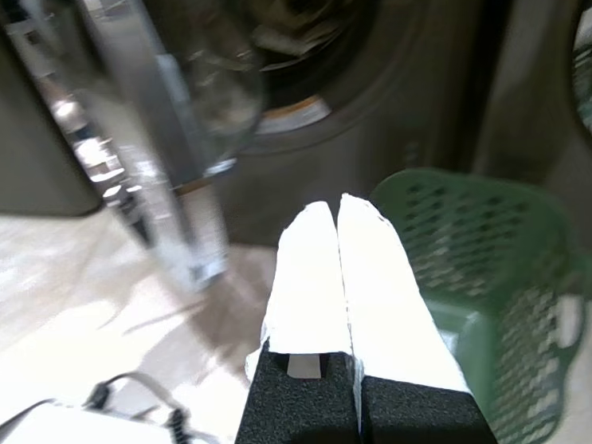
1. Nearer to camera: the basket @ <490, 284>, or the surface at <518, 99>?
the surface at <518, 99>
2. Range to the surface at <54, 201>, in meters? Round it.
1.14 m
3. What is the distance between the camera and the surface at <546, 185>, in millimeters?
772 mm
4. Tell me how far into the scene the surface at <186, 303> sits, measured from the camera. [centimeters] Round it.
101 cm
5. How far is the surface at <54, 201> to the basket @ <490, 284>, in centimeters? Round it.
91 cm
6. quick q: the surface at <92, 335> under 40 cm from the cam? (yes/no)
no
